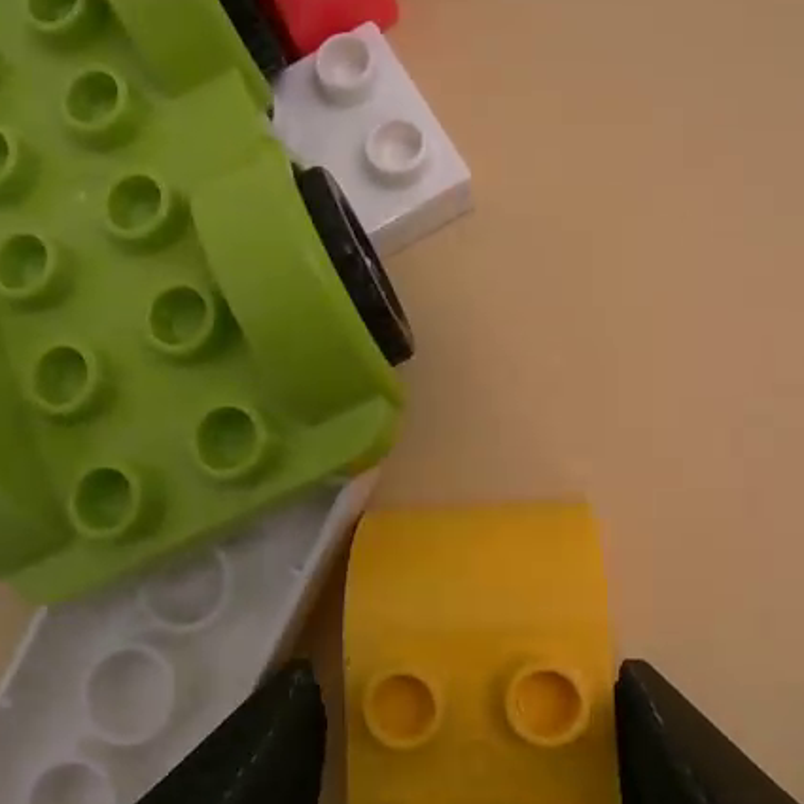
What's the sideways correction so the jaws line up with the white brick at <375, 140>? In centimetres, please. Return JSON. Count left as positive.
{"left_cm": 1.3}
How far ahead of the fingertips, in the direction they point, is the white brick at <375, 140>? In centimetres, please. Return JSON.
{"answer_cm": 4.7}
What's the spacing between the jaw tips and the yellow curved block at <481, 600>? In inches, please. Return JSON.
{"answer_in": 0.7}
